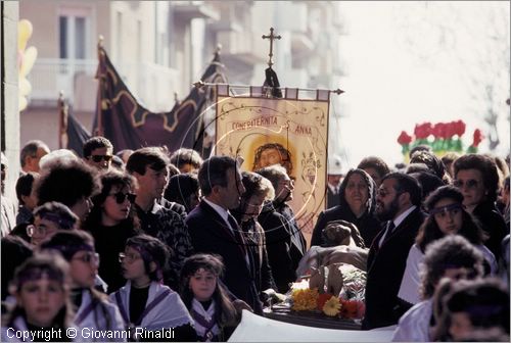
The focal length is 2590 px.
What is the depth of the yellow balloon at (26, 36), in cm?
2843.3
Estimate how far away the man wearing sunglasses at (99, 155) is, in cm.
1746.5
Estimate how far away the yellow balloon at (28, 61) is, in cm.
2911.3
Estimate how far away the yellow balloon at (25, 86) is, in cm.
2842.5
